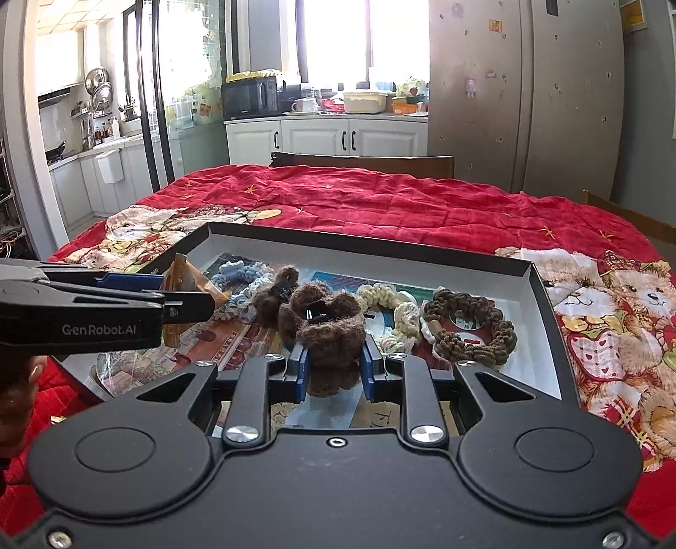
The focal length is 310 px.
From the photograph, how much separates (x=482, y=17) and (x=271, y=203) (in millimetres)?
1205

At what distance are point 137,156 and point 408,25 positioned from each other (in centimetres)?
226.6

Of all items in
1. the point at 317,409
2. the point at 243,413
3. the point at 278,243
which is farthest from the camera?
the point at 278,243

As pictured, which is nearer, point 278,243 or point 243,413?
point 243,413

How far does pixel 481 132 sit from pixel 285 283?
49.16 inches

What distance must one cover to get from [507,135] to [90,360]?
141.9 cm

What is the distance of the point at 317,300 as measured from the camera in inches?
5.86

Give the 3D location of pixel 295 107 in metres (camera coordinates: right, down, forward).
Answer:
(-0.261, -1.024, 1.840)

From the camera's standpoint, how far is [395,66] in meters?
1.772

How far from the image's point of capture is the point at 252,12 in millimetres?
1772

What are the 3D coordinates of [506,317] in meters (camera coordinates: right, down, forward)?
(0.134, 0.041, 0.220)

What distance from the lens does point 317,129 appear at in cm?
173.6

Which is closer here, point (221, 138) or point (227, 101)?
point (227, 101)

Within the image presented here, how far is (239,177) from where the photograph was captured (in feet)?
1.918

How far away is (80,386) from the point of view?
130 millimetres

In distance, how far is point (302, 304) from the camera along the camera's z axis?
149 millimetres

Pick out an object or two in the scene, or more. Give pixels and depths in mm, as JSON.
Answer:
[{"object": "box", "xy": [545, 320], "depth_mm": 184}, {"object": "brown fuzzy clip", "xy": [333, 338], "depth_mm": 126}]

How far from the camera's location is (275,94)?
1727 millimetres
